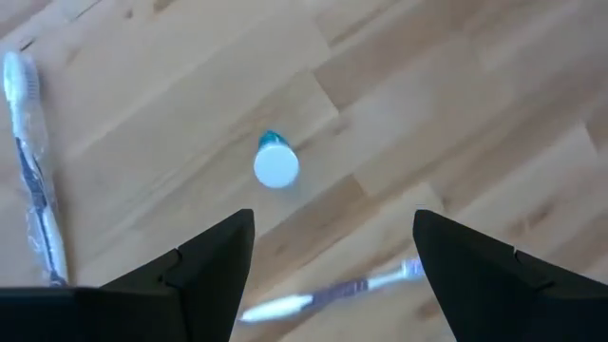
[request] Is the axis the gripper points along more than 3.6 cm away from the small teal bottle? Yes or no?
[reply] No
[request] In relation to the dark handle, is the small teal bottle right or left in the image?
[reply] Right
